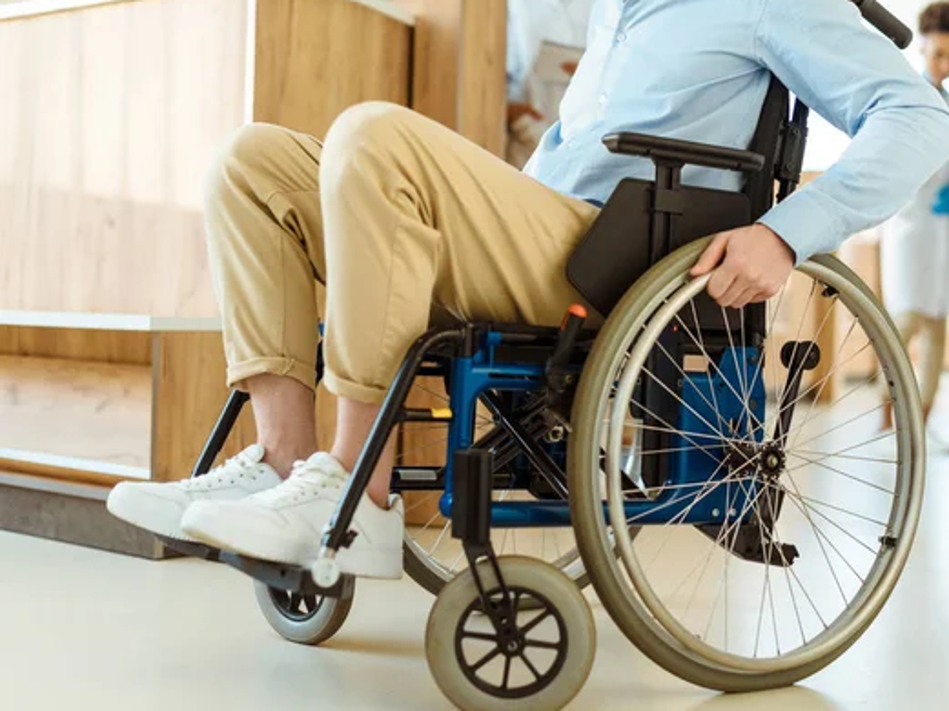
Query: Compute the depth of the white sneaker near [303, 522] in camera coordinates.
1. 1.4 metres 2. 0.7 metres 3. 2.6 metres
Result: 3
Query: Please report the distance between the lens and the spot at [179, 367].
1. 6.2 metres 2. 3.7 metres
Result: 2
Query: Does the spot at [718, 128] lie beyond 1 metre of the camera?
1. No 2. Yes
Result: 2
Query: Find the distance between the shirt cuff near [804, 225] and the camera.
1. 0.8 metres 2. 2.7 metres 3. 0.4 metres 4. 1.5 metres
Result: 2
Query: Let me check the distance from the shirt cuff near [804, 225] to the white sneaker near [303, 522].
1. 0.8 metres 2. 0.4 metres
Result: 1
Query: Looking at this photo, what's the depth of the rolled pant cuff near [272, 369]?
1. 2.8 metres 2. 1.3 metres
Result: 1
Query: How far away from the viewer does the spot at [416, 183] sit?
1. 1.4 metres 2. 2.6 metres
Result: 2
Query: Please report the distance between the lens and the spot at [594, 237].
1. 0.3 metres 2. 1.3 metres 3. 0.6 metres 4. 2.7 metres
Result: 4
